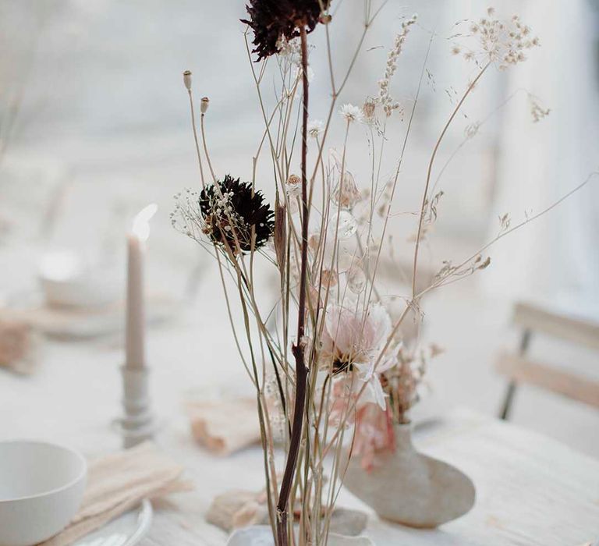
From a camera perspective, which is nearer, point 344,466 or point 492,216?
point 344,466

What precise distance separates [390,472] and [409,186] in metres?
3.92

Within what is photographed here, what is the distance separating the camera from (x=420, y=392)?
3.51ft

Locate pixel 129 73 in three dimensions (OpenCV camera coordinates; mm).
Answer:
(-712, -836, 3131)

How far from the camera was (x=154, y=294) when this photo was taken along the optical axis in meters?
1.54

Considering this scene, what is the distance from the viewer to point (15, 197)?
2.50 metres

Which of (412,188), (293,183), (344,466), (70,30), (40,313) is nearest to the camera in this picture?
(293,183)

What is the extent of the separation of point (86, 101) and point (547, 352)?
226cm

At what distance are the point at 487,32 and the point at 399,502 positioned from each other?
19.3 inches

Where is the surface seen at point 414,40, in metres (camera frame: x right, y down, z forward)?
(0.60, -1.21, 3.89)

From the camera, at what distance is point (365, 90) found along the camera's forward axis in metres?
4.16

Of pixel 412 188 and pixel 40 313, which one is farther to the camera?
pixel 412 188

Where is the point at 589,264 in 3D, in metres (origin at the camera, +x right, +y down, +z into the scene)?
(1.34, -0.04, 3.44)

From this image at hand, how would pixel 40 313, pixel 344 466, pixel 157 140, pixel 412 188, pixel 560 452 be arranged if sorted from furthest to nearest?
pixel 412 188, pixel 157 140, pixel 40 313, pixel 560 452, pixel 344 466

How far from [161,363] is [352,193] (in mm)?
830

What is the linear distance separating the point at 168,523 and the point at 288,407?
0.29 m

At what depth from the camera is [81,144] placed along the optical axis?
10.9ft

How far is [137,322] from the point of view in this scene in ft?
3.14

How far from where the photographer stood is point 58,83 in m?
2.97

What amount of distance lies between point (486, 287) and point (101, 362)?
2.78 metres

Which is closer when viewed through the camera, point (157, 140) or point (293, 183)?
point (293, 183)

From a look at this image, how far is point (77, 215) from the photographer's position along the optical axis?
3.67m

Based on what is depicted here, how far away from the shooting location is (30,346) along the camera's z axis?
1.24 m
